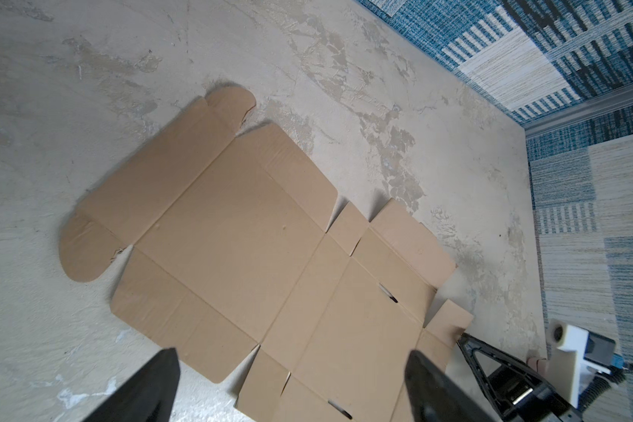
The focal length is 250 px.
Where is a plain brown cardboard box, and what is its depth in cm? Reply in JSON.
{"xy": [240, 274], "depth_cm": 25.7}
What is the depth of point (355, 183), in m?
0.35
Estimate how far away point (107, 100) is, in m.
0.22
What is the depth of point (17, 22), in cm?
20.1
